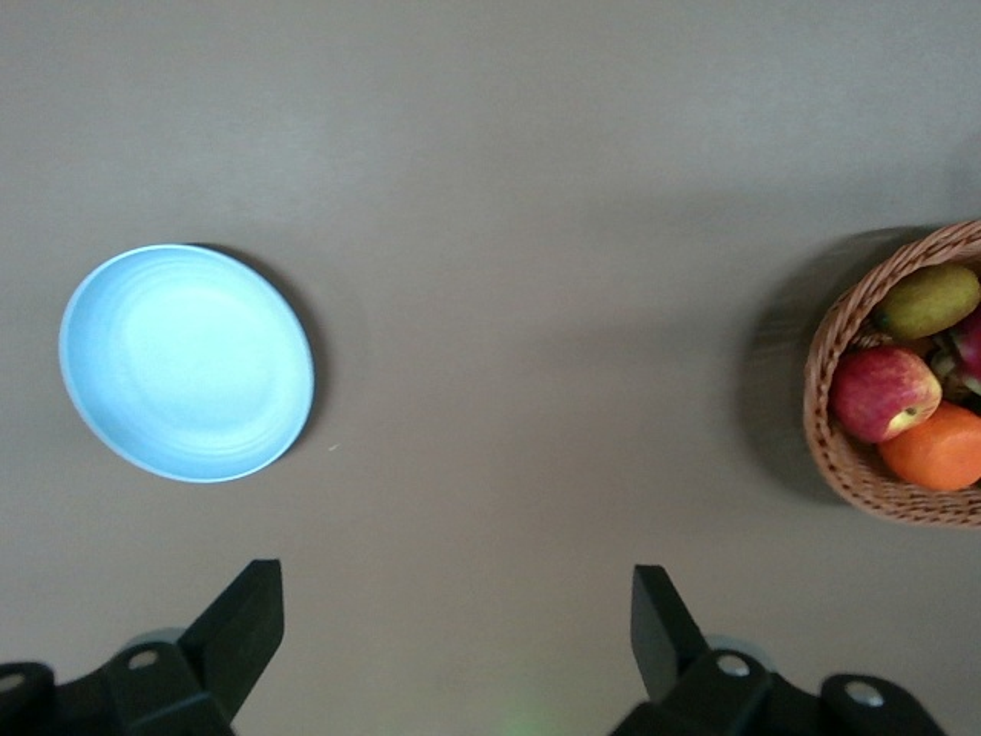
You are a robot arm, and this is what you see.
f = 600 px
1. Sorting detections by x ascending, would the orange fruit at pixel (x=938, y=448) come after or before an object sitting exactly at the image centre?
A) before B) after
B
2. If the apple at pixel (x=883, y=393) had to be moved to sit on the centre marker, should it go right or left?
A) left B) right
A
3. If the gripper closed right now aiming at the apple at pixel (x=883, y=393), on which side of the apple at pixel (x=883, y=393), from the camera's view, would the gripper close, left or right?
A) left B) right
A
